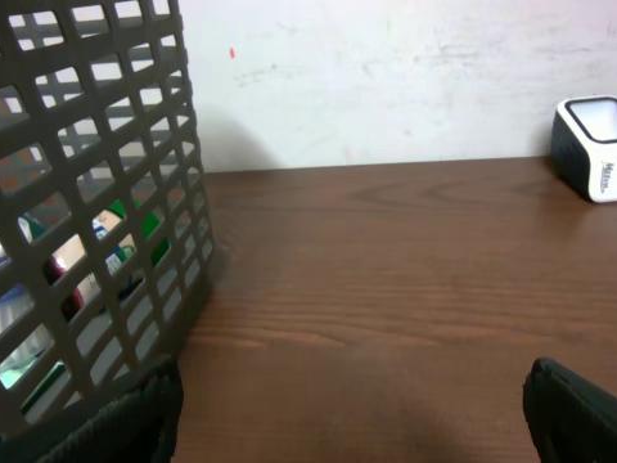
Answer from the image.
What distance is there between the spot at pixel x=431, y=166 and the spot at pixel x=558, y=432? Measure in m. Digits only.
0.537

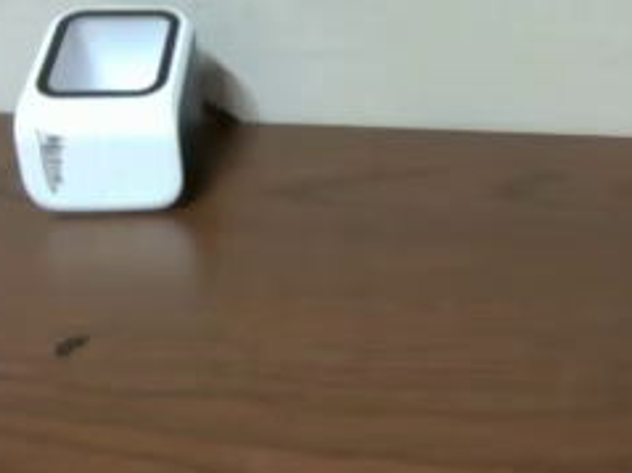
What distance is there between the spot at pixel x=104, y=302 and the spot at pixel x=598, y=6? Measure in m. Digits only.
0.351

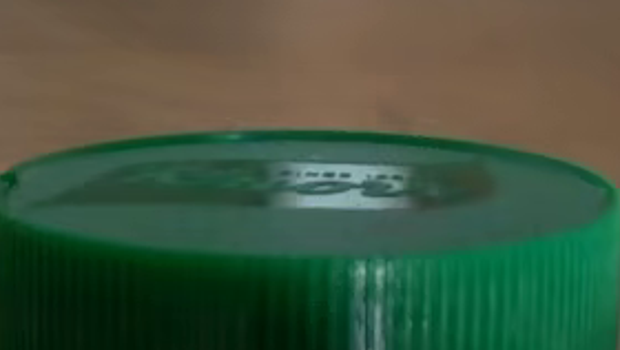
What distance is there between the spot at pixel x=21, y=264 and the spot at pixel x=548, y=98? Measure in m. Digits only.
0.571

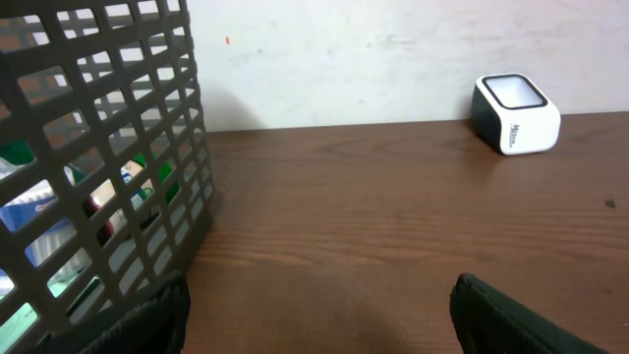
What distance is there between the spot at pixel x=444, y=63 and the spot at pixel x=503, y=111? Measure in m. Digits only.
0.147

